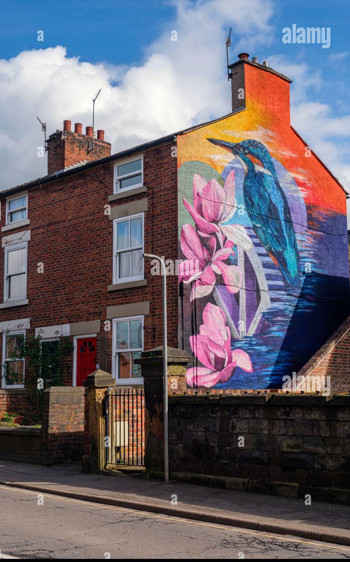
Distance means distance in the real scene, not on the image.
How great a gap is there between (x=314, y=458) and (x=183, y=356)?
3.56 m

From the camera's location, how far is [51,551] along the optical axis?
6767 mm

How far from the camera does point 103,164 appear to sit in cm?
1923

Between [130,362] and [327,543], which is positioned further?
[130,362]

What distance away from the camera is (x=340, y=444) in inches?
376

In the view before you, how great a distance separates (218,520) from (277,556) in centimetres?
204

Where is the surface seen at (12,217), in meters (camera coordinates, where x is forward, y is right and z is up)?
(22.36, -5.81, 2.26)

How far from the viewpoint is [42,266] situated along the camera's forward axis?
67.6 feet

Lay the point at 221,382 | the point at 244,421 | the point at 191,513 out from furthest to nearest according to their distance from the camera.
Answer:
the point at 221,382 > the point at 244,421 > the point at 191,513

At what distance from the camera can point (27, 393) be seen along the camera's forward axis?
61.2ft

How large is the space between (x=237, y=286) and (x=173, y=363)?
617 centimetres

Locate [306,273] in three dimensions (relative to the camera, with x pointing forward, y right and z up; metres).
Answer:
(20.58, 4.32, 0.24)

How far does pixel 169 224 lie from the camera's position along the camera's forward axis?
17.1 meters

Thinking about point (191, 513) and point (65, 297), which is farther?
point (65, 297)

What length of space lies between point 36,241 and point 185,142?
258 inches

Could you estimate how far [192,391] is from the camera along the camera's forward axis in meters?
14.9

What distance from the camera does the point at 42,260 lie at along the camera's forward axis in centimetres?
2067

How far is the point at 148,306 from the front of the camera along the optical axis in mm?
17227

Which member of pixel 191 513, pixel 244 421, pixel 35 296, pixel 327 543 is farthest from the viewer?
pixel 35 296

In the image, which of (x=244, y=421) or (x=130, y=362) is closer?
(x=244, y=421)

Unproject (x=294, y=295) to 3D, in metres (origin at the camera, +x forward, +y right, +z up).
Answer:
(19.92, 3.80, -0.48)

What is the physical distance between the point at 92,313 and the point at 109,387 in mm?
5289
